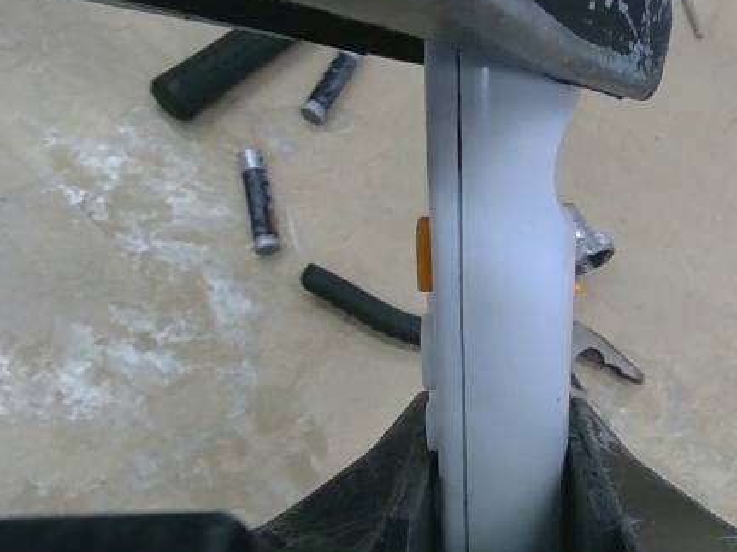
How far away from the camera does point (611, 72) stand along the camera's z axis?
8.9cm

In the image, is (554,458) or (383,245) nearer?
(554,458)

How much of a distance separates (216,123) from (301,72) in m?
0.044

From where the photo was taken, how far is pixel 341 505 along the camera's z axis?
0.090 meters

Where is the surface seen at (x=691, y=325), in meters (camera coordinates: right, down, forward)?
(0.146, 0.023, 0.317)

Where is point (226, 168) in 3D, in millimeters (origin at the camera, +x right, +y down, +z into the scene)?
(-55, -43, 315)

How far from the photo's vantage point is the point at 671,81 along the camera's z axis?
0.361 m

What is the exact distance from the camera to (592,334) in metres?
0.298

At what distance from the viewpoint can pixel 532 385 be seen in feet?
0.322

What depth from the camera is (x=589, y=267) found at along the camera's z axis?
312mm

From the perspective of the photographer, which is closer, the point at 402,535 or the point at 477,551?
the point at 402,535

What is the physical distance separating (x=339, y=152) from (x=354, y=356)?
0.088 metres

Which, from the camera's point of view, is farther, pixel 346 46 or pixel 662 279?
pixel 662 279

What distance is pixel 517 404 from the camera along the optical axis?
0.098 m

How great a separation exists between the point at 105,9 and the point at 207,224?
10.3 centimetres

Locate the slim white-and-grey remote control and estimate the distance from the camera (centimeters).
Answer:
(507, 293), 9.3 centimeters

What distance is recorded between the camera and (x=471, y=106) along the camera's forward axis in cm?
8.9
